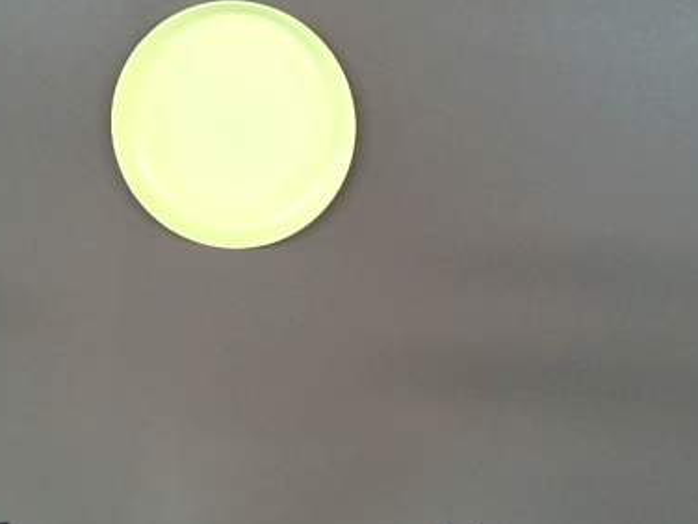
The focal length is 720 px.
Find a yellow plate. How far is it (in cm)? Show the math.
Position in the image: (231, 116)
Edges: (146, 37), (320, 212)
Size in the image = sqrt((320 - 146)^2 + (212 - 37)^2) = 247 px
Physical size ≈ 18.7 cm
Distance from the camera = focal length * physical size / size in the image = 720 * 18.7 / 247 = 54.5 cm
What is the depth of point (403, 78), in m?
0.550
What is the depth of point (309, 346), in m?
0.622
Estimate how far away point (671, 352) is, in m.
0.618
